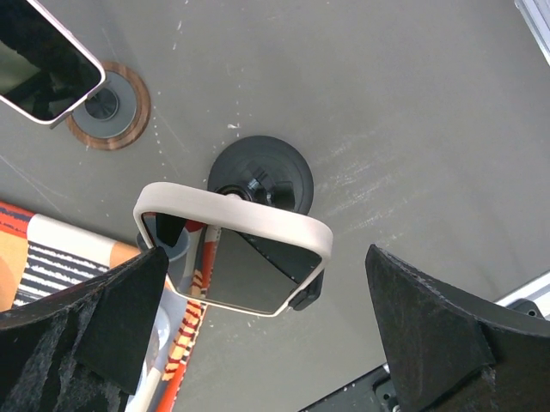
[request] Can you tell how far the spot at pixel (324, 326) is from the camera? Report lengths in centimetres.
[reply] 37.2
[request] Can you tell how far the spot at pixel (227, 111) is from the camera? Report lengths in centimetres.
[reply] 36.2
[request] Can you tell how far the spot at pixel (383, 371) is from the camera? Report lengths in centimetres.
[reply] 37.2
